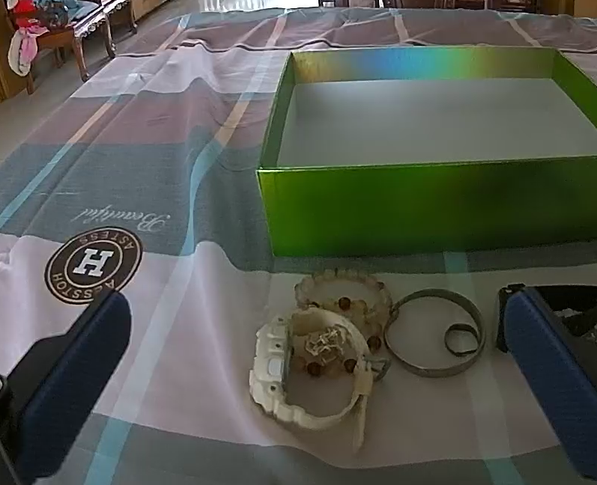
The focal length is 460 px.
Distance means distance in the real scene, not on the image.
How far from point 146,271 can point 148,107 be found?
0.934 feet

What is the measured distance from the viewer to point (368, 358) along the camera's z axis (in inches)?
9.24

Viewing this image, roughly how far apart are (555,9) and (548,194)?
2390mm

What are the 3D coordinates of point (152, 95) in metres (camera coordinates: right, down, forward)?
(-0.189, -0.183, 0.547)

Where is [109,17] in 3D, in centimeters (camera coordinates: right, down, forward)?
(-154.6, -173.4, 314.6)

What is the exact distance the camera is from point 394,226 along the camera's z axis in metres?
0.29

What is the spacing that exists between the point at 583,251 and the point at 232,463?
0.27m

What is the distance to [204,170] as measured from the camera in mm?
372

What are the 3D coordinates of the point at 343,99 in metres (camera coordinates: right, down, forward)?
(0.044, -0.140, 0.437)

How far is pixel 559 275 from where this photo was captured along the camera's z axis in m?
0.27

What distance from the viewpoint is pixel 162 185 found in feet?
1.30

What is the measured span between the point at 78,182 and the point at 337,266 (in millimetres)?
273

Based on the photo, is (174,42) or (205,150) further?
(174,42)

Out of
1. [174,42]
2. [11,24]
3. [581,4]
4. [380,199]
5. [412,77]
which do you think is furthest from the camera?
[11,24]

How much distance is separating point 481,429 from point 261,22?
727mm

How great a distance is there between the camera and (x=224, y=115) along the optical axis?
0.48 meters

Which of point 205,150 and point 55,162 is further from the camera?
point 55,162

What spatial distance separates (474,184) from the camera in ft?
0.86

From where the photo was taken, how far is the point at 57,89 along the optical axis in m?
2.68

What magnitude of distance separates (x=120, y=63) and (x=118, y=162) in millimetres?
315

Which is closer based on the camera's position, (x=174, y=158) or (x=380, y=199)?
(x=380, y=199)

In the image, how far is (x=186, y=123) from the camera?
478mm

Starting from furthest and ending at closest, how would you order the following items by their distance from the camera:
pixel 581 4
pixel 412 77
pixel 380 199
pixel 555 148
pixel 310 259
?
pixel 581 4 → pixel 412 77 → pixel 555 148 → pixel 310 259 → pixel 380 199
